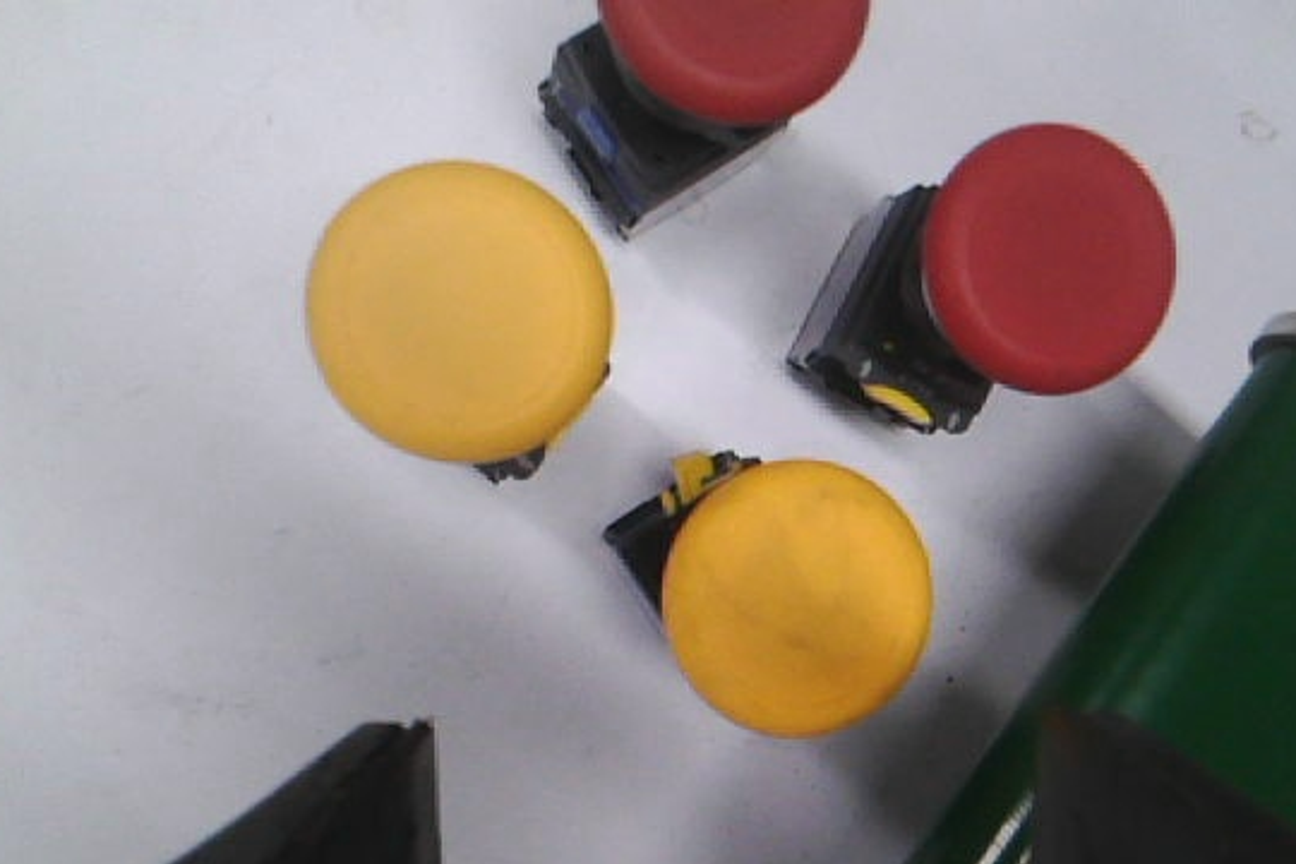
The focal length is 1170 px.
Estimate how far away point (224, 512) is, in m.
0.215
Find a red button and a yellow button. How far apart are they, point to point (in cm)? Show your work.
Red button: pixel (1047, 246), depth ≈ 16.9 cm
Yellow button: pixel (459, 294), depth ≈ 15.0 cm
Gap across the image ≈ 8.0 cm
Depth gap = 16.9 - 15.0 = 1.9 cm
Straight-line distance = √(gap across the image² + depth gap²) = √(8.0² + 1.9²) = 8.2 cm
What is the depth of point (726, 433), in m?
0.237
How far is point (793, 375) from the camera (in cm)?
24.0
